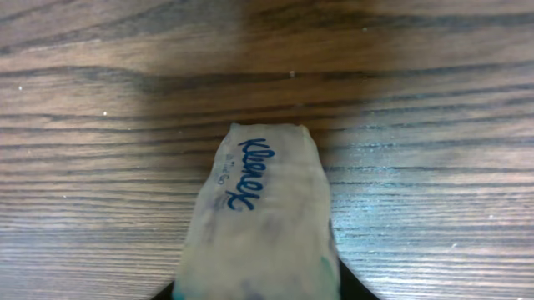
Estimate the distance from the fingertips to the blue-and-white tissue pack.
4.2 centimetres
